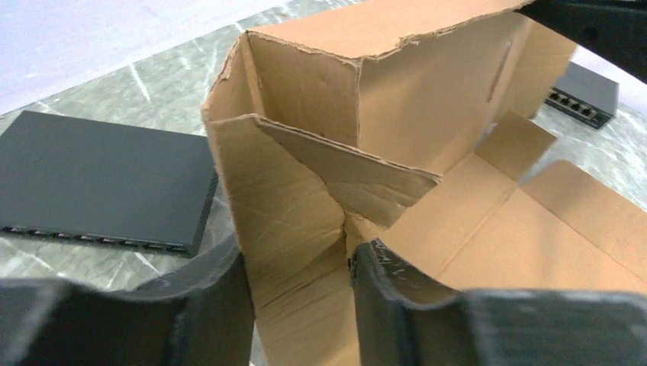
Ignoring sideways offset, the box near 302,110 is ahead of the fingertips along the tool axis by 0.008 meters.
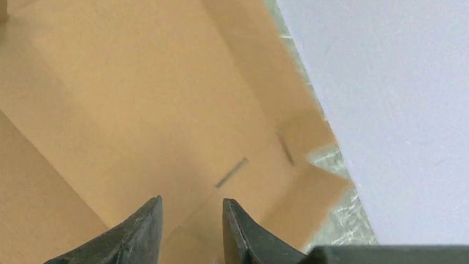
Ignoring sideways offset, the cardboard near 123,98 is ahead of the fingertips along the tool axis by 0.185 meters.
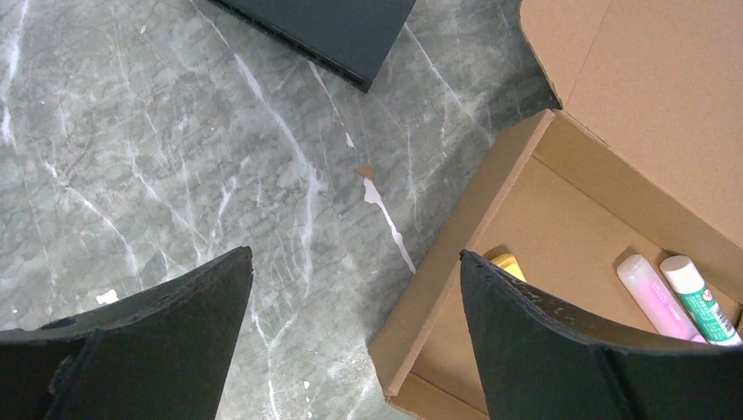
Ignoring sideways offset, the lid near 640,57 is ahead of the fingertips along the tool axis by 0.139 meters.
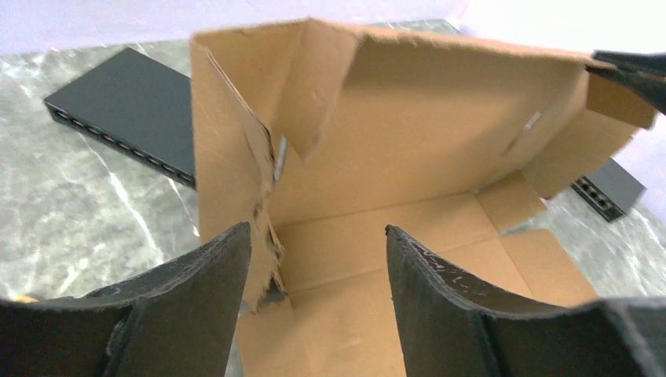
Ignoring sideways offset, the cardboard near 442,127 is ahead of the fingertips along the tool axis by 0.134 meters.
